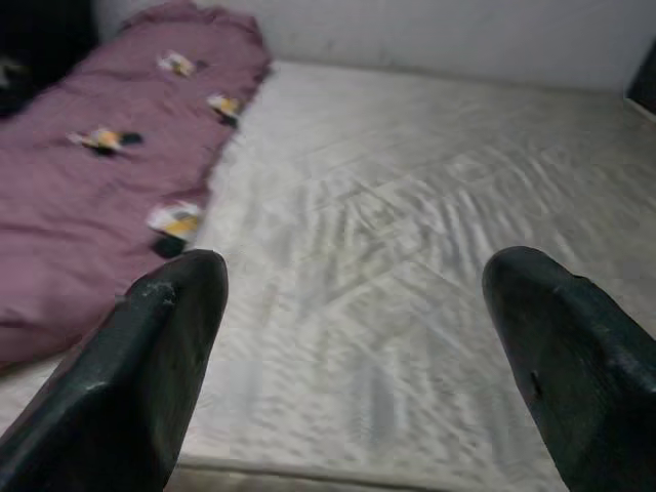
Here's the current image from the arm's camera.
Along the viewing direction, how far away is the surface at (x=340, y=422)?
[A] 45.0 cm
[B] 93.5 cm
[A] 45.0 cm
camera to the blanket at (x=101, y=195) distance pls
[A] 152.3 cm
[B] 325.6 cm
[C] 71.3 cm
[C] 71.3 cm
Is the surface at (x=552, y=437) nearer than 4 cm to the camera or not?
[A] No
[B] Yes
[A] No
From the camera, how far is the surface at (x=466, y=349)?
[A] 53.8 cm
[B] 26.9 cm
[A] 53.8 cm
